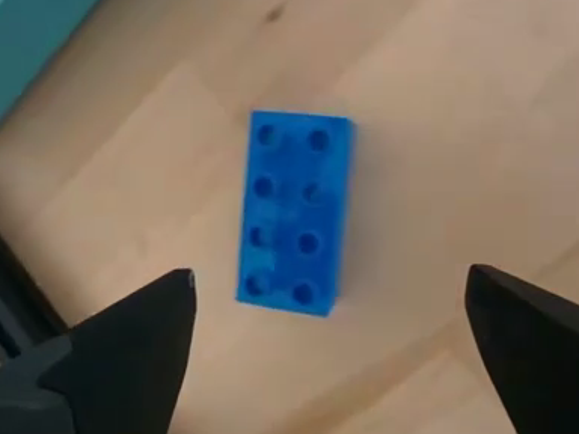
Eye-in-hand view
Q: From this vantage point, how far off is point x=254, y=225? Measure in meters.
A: about 0.153 meters
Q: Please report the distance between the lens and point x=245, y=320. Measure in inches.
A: about 7.0 inches
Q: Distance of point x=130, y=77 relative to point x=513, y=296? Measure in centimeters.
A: about 14.9 centimeters
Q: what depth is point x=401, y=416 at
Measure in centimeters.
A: about 16.7 centimeters
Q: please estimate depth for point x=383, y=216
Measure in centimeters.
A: about 16.2 centimeters
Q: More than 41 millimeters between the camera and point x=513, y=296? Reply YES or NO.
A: YES
